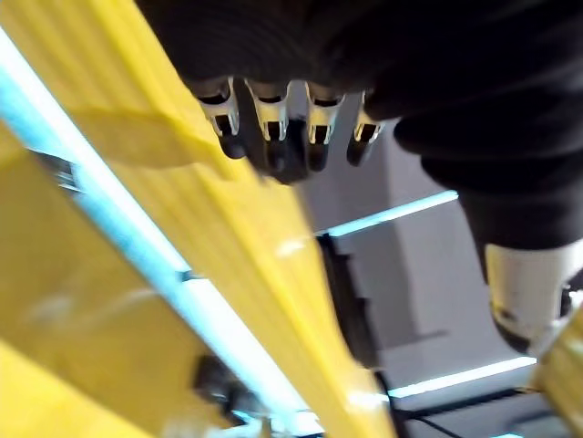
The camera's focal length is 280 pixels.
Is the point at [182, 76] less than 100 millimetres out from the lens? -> Yes.
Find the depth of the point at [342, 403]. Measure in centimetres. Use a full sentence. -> The point at [342, 403] lies at roughly 34.2 centimetres from the camera.
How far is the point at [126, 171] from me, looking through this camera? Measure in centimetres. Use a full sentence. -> Looking through the camera, the point at [126, 171] is about 17.3 centimetres away.
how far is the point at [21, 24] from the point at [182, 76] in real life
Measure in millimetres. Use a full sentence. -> From the point at [182, 76] to the point at [21, 24] it is 131 millimetres.
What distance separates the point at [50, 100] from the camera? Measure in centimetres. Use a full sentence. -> Measured from the camera, the point at [50, 100] is 15.2 centimetres away.
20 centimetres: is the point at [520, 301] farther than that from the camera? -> No.
